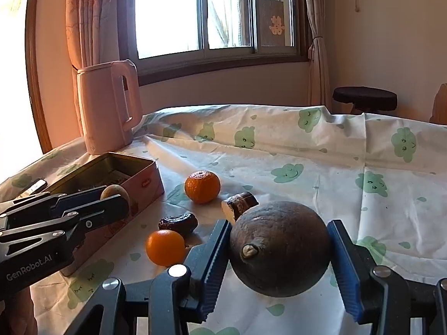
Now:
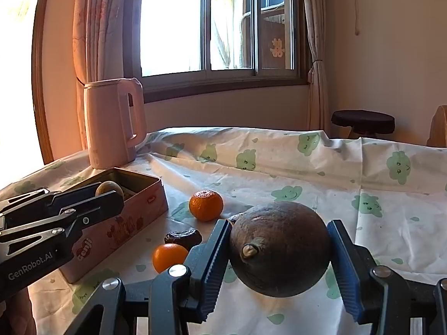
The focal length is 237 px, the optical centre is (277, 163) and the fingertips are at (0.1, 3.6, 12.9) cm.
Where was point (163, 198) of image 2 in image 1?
[158, 181]
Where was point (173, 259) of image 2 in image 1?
[167, 245]
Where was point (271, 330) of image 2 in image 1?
[270, 323]
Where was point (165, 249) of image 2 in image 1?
[159, 235]
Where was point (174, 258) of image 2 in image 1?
[168, 245]
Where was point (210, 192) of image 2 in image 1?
[207, 172]
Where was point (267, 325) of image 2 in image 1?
[267, 317]
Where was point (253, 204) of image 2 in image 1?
[252, 184]
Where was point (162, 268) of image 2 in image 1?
[157, 259]
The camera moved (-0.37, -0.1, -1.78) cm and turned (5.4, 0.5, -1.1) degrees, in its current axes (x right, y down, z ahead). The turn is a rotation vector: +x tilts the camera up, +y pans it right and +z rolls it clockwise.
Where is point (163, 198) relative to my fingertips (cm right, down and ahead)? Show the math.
Match in image 1: (158, 181)
Lens distortion: large, but it mostly cancels out here
With the camera's turn undone = (158, 181) rotated by (-5.4, -0.5, 1.1) degrees = (153, 201)
Disparity in x = 153 - 163 = -10 px
Pixels from centre = 153 - 277 = -124 px
Depth = (focal length × move right - pixels from centre × move ahead) / disparity = (237 × (-0.37) - (-124) × (-1.78)) / (-10) = (-87.69 - 220.72) / (-10) = -308.41 / (-10) = 30.8 cm
Right of the camera ≈ -16.3 cm
Down from the camera ≈ 5.0 cm
Offset = (right, down, depth) - fingertips = (-16.3, 5.0, 30.8) - (0.1, 3.6, 12.9) = (-16.4, 1.4, 17.9) cm
Would closing now pinch that exact spot? no
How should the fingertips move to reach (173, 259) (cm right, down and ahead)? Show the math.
Match in image 1: (167, 245)
Lens distortion: large, but it mostly cancels out here
With the camera's turn undone = (167, 245) rotated by (-5.4, -0.5, 1.1) degrees = (158, 269)
Disparity in x = 158 - 173 = -15 px
Pixels from centre = 158 - 277 = -119 px
Depth = (focal length × move right - pixels from centre × move ahead) / disparity = (237 × (-0.37) - (-119) × (-1.78)) / (-15) = (-87.69 - 211.82) / (-15) = -299.51 / (-15) = 20.0 cm
Right of the camera ≈ -10.0 cm
Down from the camera ≈ 9.2 cm
Offset = (right, down, depth) - fingertips = (-10.0, 9.2, 20.0) - (0.1, 3.6, 12.9) = (-10.1, 5.6, 7.1) cm
Would closing now pinch that exact spot? no
